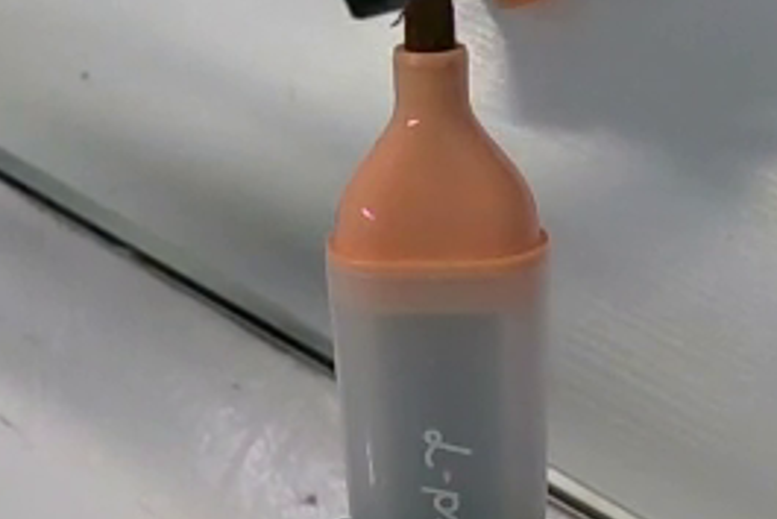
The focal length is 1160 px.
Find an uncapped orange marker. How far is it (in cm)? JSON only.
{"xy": [444, 303], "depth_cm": 11.9}
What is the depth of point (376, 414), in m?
0.127
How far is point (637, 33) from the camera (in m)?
0.390
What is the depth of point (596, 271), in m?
0.399
